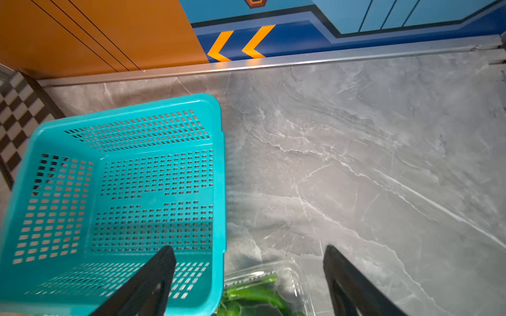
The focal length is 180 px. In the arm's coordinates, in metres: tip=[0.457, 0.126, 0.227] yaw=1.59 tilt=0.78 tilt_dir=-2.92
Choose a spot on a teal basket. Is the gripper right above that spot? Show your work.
Teal basket: at (118, 191)
Going straight down, the gripper lands at: (274, 227)
Offset right in the picture ~ -0.318 m
Offset up in the picture ~ 0.059 m
Picture right, in the arm's axes = (cos(yaw), sin(yaw)) = (cos(1.59), sin(1.59)) = (-0.019, 1.000)
Picture up, in the arm's axes = (-sin(yaw), cos(yaw)) = (-1.000, -0.019)
Move = offset right * picture right + offset up * picture up = -0.318 * (-0.019, 1.000) + 0.059 * (-1.000, -0.019) = (-0.053, -0.319) m
Goal = tip + move = (0.457, 0.126) + (-0.053, -0.319) = (0.404, -0.193) m
Distance to move = sqrt((-0.053)**2 + (-0.319)**2) = 0.323 m
Lined up (within 0.02 m)? 0.323 >= 0.02, so no
